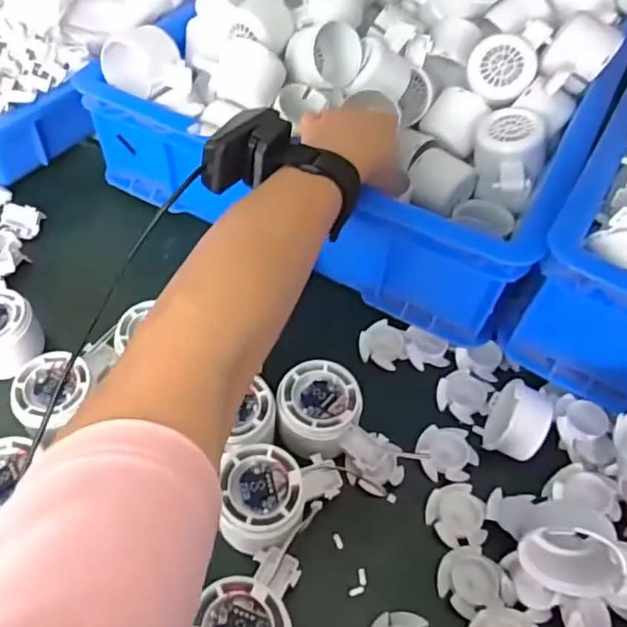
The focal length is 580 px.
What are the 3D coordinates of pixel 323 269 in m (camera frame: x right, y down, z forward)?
(0.008, -0.040, 0.517)

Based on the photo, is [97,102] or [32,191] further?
[32,191]

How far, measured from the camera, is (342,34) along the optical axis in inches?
20.97

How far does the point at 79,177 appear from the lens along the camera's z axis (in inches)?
23.43

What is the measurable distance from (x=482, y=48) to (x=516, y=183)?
0.129m

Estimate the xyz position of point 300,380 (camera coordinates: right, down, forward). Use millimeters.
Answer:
(-10, 47, 414)

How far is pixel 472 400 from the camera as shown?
0.458 m

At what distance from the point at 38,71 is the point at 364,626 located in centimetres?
55.5

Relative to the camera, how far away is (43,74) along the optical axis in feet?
1.779

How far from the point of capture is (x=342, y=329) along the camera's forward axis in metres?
0.488

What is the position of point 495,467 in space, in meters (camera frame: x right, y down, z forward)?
(0.128, 0.109, 0.433)

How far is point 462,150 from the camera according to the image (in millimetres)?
559

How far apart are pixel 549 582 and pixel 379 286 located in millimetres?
235

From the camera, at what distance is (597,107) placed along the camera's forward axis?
0.498m

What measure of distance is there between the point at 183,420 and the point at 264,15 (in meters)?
0.454

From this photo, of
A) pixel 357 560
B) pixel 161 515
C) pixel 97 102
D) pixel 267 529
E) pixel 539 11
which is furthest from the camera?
pixel 539 11

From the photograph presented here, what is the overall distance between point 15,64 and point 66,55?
50 mm

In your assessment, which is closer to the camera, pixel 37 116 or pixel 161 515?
pixel 161 515

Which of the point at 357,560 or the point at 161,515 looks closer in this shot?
the point at 161,515

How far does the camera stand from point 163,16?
1.878 ft

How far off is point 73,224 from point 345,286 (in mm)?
283

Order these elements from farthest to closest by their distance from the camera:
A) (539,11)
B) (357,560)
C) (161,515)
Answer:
(539,11) → (357,560) → (161,515)

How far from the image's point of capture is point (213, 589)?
32.8cm
